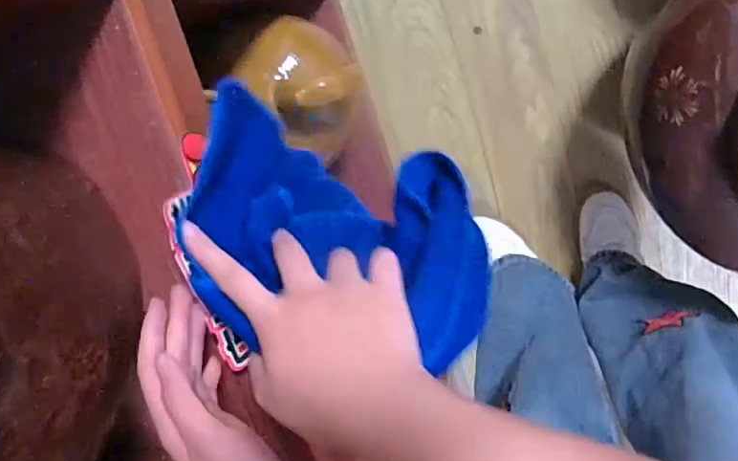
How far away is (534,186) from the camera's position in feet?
2.707

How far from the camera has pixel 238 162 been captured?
373 millimetres

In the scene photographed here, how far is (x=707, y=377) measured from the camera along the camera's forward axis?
20.18 inches

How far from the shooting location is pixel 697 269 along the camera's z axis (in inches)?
33.06

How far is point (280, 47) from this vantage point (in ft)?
2.084

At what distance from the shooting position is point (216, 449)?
0.878 ft

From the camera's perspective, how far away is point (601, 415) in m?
0.608

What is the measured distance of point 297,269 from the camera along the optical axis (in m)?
0.324

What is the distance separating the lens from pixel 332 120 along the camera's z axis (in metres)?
0.687

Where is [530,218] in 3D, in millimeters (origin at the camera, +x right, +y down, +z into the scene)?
(237, -21, 846)
